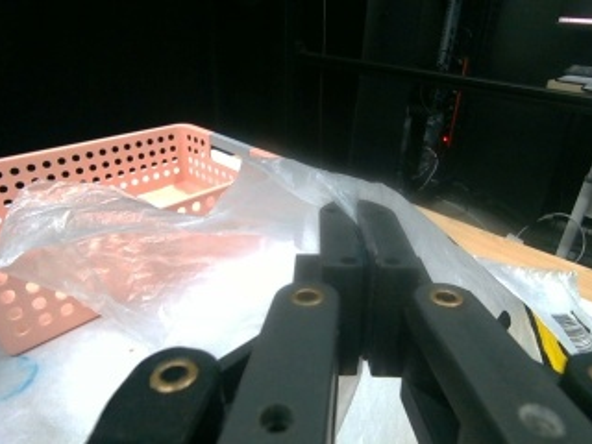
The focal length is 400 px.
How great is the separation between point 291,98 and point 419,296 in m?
1.55

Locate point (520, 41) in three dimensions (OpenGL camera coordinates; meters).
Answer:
(0.957, 0.769, -1.643)

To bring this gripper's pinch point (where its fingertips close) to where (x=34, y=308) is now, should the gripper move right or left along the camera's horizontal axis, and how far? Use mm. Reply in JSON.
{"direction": "left", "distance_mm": 203}

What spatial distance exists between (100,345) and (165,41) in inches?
44.97

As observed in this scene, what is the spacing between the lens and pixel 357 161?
1555 mm

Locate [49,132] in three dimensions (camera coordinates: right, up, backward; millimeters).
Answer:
(-631, 231, -1067)

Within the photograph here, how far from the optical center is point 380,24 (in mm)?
1354

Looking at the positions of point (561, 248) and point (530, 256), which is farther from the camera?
point (561, 248)

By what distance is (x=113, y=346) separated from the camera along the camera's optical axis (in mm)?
312

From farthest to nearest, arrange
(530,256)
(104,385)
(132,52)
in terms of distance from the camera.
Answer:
(132,52), (530,256), (104,385)

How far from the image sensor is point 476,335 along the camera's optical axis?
0.195 feet

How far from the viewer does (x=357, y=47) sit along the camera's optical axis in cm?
134.4

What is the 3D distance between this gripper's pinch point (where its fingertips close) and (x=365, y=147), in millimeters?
1490

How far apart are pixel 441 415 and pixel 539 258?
0.46 meters

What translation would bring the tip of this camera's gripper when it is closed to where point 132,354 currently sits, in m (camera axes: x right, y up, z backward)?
(-0.137, -0.092, -0.194)

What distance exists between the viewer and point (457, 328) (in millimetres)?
62

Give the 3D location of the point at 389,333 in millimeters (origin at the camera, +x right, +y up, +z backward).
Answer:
(19, -23, -81)

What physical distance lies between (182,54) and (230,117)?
0.931 ft

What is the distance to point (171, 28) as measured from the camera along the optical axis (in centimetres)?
123.0

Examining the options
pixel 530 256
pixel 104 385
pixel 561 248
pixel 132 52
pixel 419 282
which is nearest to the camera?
pixel 419 282

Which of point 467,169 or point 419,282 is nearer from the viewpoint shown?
point 419,282

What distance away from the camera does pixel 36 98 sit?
1.02 meters

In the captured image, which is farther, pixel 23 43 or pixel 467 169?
pixel 467 169

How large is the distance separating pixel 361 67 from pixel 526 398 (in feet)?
4.23

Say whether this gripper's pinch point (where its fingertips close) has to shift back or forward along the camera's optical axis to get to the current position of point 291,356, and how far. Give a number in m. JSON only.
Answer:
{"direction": "back", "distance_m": 0.054}

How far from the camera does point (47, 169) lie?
45.0 centimetres

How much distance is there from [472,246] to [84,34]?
1081 mm
